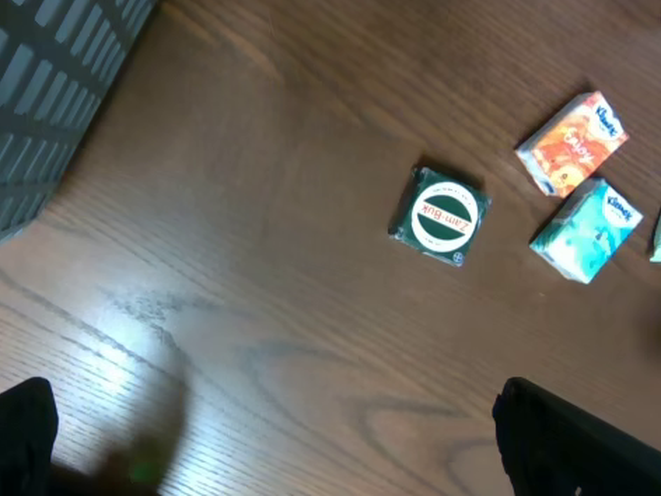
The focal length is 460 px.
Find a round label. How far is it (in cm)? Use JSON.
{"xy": [444, 209], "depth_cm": 36.2}
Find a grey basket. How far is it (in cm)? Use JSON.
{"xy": [3, 67], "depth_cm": 17.3}
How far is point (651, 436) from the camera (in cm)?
43.5
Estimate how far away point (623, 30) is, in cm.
38.3
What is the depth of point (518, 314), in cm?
40.7
